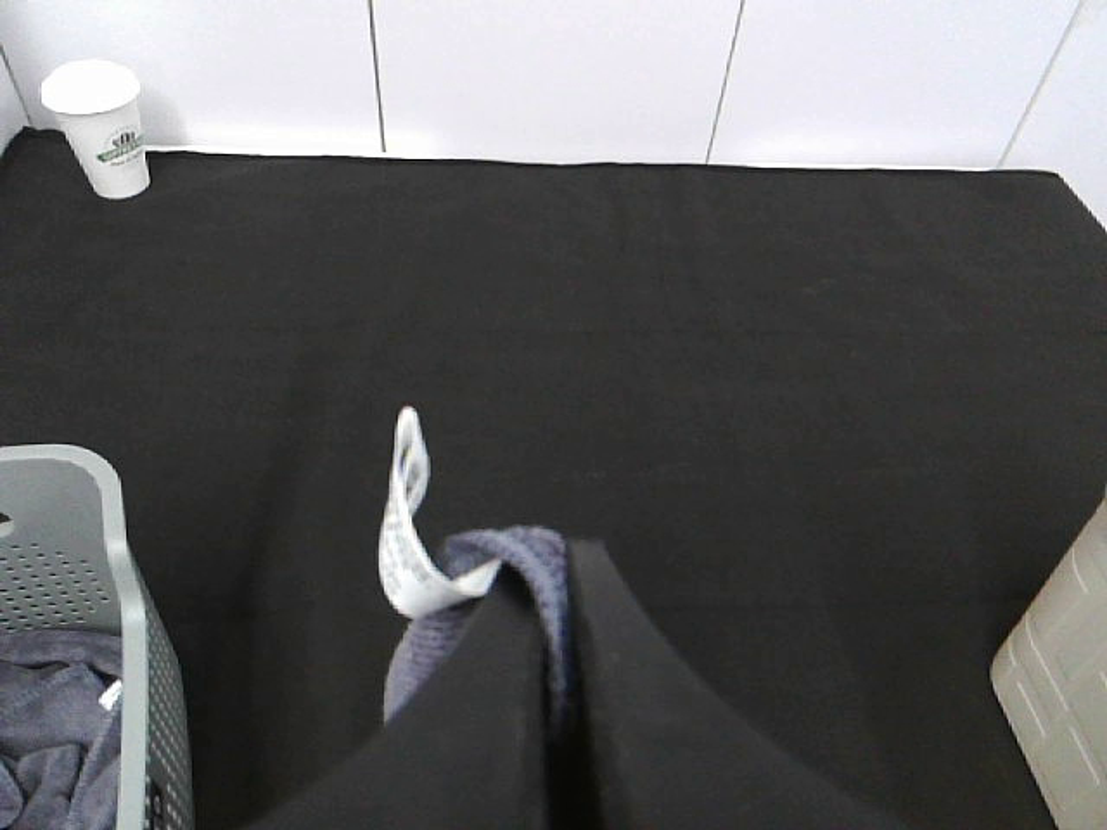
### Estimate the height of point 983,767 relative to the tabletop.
0.000 metres

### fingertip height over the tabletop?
0.454 metres

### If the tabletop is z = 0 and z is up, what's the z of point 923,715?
0.000 metres

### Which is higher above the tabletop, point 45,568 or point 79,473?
point 79,473

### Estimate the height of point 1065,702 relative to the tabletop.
0.069 metres

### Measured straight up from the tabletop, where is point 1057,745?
0.038 metres

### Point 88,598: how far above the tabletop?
0.059 metres

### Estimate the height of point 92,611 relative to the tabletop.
0.045 metres

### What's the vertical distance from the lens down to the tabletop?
0.562 metres

